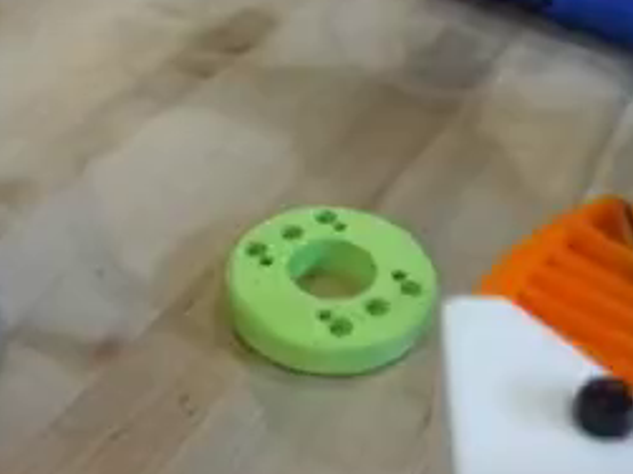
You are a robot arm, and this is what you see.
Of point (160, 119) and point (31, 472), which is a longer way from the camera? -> point (160, 119)
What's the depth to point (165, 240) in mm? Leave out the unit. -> 430
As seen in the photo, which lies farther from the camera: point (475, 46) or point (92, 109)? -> point (475, 46)
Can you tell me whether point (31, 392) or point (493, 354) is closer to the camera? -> point (493, 354)
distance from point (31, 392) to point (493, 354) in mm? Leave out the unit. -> 277
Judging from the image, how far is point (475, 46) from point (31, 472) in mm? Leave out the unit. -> 392
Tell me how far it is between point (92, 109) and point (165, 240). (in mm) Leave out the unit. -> 119
